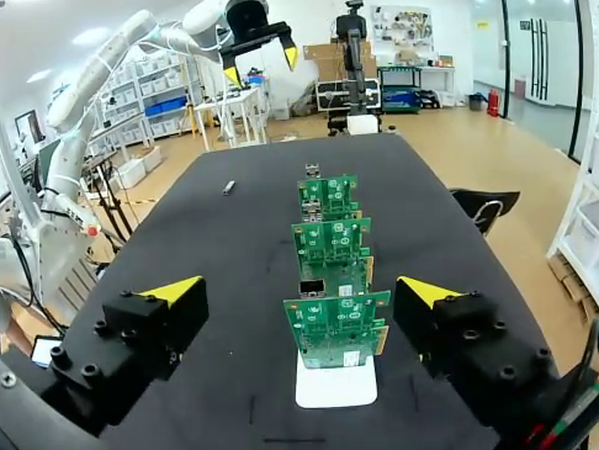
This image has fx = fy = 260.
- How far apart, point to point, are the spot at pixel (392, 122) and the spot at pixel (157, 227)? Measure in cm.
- 340.0 centimetres
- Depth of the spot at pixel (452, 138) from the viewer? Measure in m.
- 2.520 metres
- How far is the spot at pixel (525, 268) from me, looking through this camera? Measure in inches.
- 41.0 inches
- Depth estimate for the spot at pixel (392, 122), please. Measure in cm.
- 318.6 centimetres
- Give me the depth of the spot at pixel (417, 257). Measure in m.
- 0.353 metres
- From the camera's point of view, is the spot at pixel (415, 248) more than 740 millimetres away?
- no
